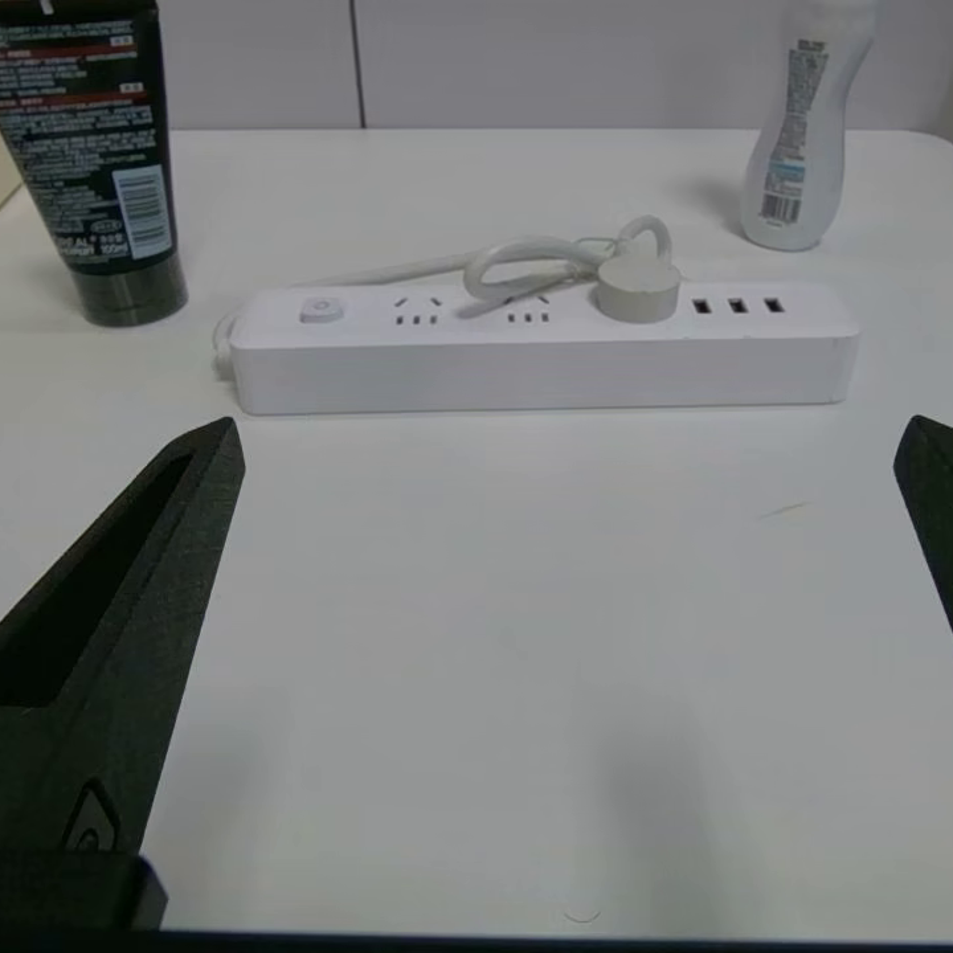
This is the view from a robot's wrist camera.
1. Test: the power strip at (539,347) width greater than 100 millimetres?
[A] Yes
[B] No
B
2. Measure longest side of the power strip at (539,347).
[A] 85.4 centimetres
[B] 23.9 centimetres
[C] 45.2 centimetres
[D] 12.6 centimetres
B
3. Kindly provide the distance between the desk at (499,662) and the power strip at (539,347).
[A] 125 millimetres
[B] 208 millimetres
A
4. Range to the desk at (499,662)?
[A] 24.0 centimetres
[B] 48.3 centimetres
A
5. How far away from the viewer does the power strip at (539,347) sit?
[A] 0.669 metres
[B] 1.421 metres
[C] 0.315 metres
C
